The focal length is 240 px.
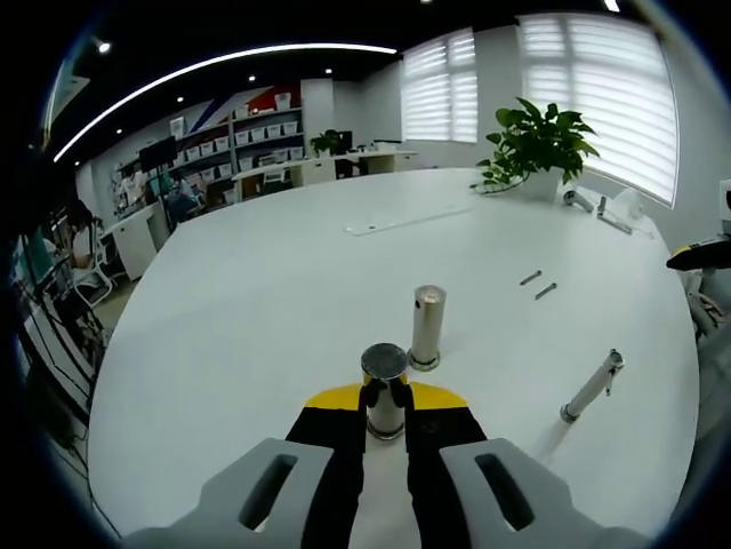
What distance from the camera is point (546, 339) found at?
0.605ft

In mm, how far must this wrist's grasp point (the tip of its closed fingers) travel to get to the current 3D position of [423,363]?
63

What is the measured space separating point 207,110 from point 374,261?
5630 millimetres

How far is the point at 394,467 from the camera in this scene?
0.110m

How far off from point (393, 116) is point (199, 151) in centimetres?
386.2

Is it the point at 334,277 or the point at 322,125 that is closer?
the point at 334,277

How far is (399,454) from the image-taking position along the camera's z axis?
117mm

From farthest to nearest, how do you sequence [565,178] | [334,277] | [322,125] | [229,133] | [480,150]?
[322,125], [229,133], [480,150], [565,178], [334,277]

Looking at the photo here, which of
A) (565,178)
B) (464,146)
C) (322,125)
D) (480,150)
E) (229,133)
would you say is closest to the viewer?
(565,178)

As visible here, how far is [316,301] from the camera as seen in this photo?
24.8 cm

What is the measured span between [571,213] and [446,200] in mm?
432

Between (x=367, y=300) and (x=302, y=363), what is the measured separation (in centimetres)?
9.6

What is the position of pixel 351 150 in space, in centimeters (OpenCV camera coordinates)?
(-46.9, -197.1, 332.7)

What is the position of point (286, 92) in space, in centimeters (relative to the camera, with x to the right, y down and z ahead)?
(-199.5, -389.4, 363.4)

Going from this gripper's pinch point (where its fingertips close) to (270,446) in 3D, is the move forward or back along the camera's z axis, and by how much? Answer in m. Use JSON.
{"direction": "back", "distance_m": 0.062}

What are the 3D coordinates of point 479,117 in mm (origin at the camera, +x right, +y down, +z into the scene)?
(1192, -1980, 2308)

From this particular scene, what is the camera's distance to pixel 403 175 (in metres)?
0.960

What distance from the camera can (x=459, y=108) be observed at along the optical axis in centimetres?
254.5

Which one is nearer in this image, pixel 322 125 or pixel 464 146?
pixel 464 146

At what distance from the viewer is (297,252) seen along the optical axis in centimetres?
35.3

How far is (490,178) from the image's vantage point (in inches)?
24.87

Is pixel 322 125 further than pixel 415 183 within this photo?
Yes

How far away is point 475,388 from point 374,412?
0.086 metres

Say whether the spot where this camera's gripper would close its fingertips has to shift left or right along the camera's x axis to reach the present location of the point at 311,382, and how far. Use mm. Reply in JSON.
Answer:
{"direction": "left", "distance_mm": 56}

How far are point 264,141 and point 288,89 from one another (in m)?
1.307

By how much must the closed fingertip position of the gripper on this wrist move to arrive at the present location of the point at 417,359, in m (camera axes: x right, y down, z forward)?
(0.023, 0.002, 0.057)

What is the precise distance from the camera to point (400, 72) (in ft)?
10.420
